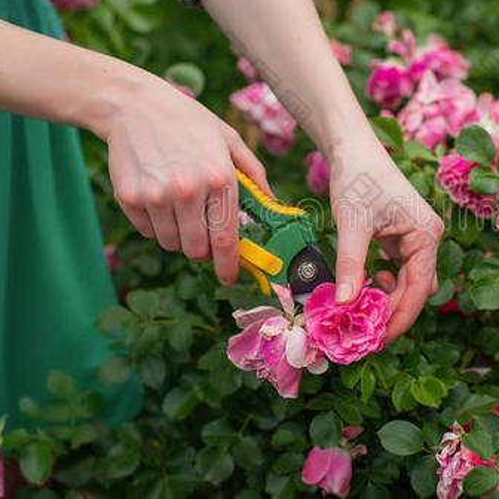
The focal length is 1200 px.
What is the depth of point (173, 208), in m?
0.829
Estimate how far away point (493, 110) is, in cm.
111.4
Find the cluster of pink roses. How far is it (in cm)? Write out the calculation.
Location: (308, 334)
Edges: (227, 355), (389, 314)
Size in the image = sqrt((389 - 227)^2 + (355 - 314)^2) = 167 px
True size: about 12.0 cm
Depth = focal length * true size / size in the image = 1200 * 12.0 / 167 = 86.2 cm
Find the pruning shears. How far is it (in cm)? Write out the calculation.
Location: (281, 244)
Edges: (238, 170), (309, 294)
Size in the image = sqrt((309 - 238)^2 + (294 - 170)^2) = 143 px
True size: about 10.5 cm
Depth = focal length * true size / size in the image = 1200 * 10.5 / 143 = 88.1 cm
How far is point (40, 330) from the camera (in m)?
1.138
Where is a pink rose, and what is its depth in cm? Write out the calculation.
Location: (275, 345)
Edges: (250, 309), (299, 386)
Size in the image = sqrt((299 - 250)^2 + (386 - 309)^2) = 91 px
True size: about 6.7 cm
Depth = focal length * true size / size in the image = 1200 * 6.7 / 91 = 88.4 cm
